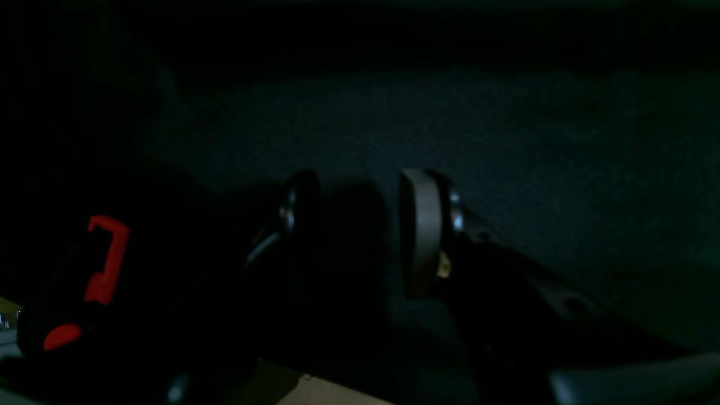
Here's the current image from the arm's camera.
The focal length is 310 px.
Q1. What depth does the camera see the bare black cloth at pixel (507, 125) at (centimeters)?
A1. 12.1 centimeters

Q2. depth of point (691, 251)
(in centimeters)
A2. 10.1 centimeters

Q3. Given point (250, 186) and point (651, 203), return the one farther from the camera.
A3. point (250, 186)

Q4. Depth to point (532, 250), please. (in centimeters)
A4. 12.0 centimeters

Q5. From the camera, how far is point (527, 123) (centimeters)?
A5. 11.8 centimeters

Q6. Under 7 centimeters from the camera, point (630, 241)?
A6. no

